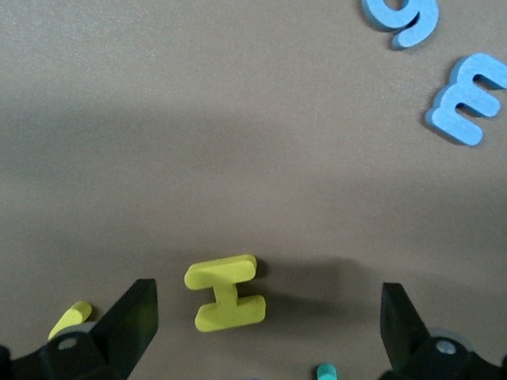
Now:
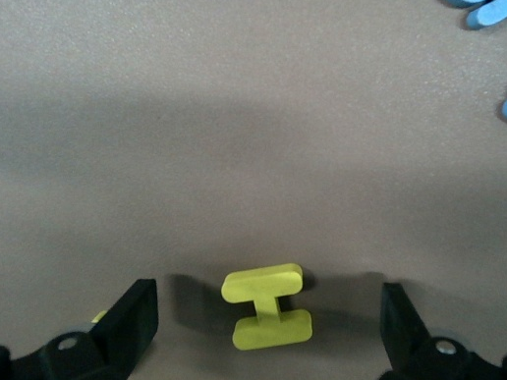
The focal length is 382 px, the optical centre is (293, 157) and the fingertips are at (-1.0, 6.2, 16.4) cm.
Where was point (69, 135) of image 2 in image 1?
[46, 143]
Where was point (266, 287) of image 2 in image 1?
[224, 275]
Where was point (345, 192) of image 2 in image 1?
[293, 191]
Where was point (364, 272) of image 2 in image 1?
[310, 260]
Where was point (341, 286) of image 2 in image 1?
[290, 272]
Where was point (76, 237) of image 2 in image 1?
[53, 234]
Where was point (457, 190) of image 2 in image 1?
[389, 187]
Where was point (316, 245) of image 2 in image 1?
[268, 238]
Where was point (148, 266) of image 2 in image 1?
[120, 259]
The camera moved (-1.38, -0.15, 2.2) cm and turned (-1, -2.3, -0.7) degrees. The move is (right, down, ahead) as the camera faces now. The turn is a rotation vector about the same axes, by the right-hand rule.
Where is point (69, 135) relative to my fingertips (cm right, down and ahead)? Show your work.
In image 1: (46, 143)
Lens distortion: small
Corrected for the turn = (46, 143) rotated by (1, 2.3, 0.7) degrees = (67, 134)
Parallax in x = 67 - 69 = -2 px, too small to triangulate
Depth: about 14.6 cm
Right of the camera: about -8.7 cm
Down from the camera: about -0.9 cm
Offset = (right, down, depth) - fingertips = (-8.7, -0.9, 14.6) - (-1.0, 6.2, 16.4) = (-7.7, -7.1, -1.8) cm
Is that point where the fingertips would close? no
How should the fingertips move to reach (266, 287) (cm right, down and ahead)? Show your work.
In image 1: (224, 275)
Lens distortion: small
Corrected for the turn = (224, 275) rotated by (1, 2.3, 0.7) degrees = (239, 266)
Parallax in x = 239 - 266 = -27 px
Pixels from centre = 239 - 293 = -54 px
Depth = (focal length * move right - pixels from centre * move ahead) / parallax = (382 * (-1.38) - (-54) * 2.2) / (-27) = (-527.16 - (-118.8)) / (-27) = -408.36 / (-27) = 15.1 cm
Right of the camera = (x - centre x) * depth / focal length = (266 - 293) * 15.1 / 382 = -1.1 cm
Down from the camera = (y - centre y) * depth / focal length = (287 - 157) * 15.1 / 382 = 5.1 cm
Offset = (right, down, depth) - fingertips = (-1.1, 5.1, 15.1) - (-1.0, 6.2, 16.4) = (-0.1, -1.1, -1.3) cm
Is that point where the fingertips would close? maybe
